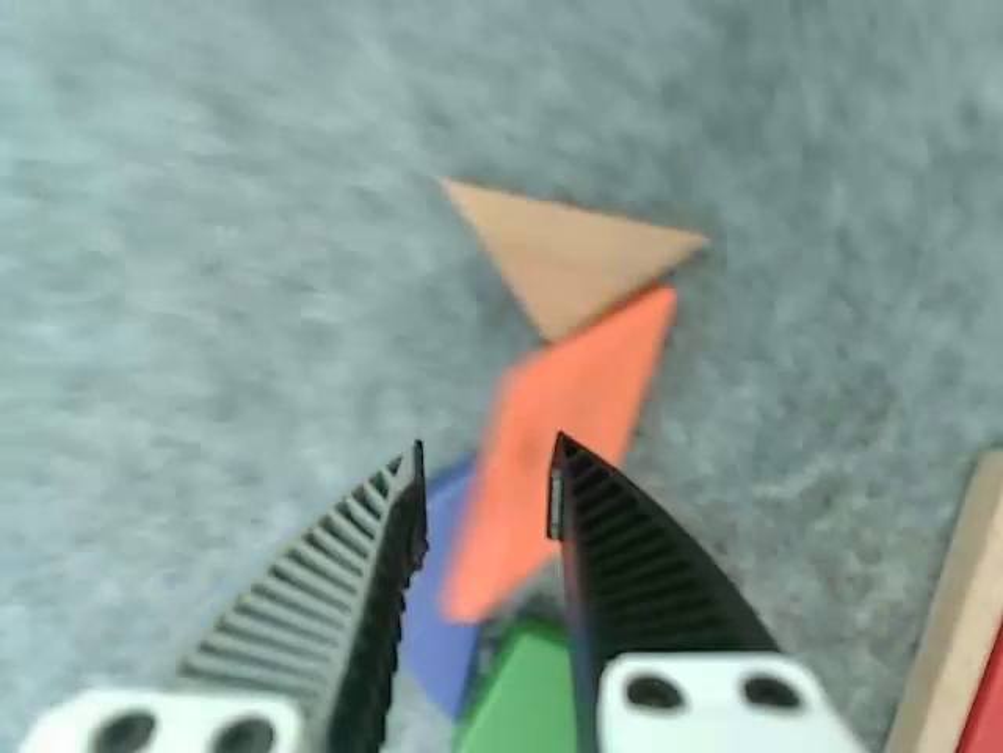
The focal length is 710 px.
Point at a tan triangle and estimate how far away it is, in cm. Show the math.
Position in the image: (572, 248)
Opposite edges: (544, 340), (573, 206)
Size in the image = √((573 − 544)² + (340 − 206)²) = 137 px
Real size ≈ 2.5 cm
Distance from the camera = focal length × real size ÷ size in the image = 710 × 2.5 ÷ 137 = 13.0 cm
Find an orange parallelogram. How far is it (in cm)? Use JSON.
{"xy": [571, 381], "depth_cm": 12.8}
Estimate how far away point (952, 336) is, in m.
0.137
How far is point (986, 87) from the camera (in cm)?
12.4
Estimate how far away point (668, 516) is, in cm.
10.2
